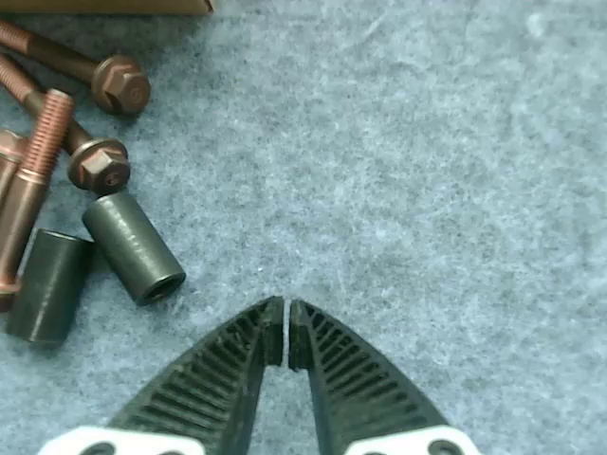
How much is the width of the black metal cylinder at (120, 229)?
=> 1.7cm
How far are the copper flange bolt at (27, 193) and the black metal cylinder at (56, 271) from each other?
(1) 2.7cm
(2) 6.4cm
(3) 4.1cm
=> 1
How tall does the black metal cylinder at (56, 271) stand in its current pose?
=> 1.5cm
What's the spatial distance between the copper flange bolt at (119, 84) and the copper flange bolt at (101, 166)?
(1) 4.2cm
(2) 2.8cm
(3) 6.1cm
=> 2
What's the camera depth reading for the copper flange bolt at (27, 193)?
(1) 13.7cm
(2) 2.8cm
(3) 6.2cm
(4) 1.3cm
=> 1
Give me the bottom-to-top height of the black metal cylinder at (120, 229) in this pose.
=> 1.6cm
